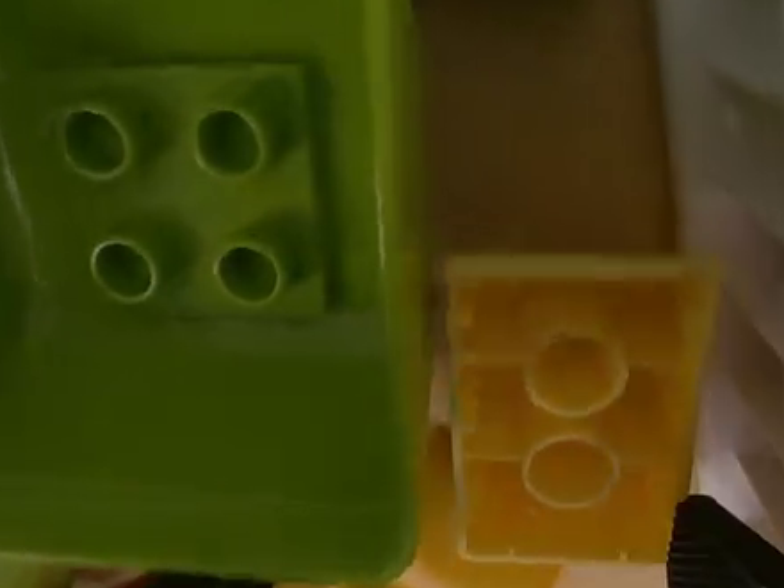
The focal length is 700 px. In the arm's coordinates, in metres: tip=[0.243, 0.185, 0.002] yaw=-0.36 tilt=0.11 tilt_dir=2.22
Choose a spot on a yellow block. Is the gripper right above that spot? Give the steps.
Yellow block: at (578, 351)
Going straight down, the gripper lands at: (472, 530)
Gap right in the image ~ 0.013 m
Gap up in the image ~ 0.027 m
Image right, in the arm's axes = (cos(yaw), sin(yaw)) = (cos(-0.36), sin(-0.36)) = (0.936, -0.352)
Image up, in the arm's axes = (-sin(yaw), cos(yaw)) = (0.352, 0.936)
Move = gap right * image right + gap up * image up = 0.013 * (0.936, -0.352) + 0.027 * (0.352, 0.936) = (0.022, 0.021) m
Target = tip + move = (0.243, 0.185) + (0.022, 0.021) = (0.265, 0.206) m
Distance to move = sqrt(0.022**2 + 0.021**2) = 0.030 m
Lined up (within 0.02 m)? 0.030 >= 0.02, so no
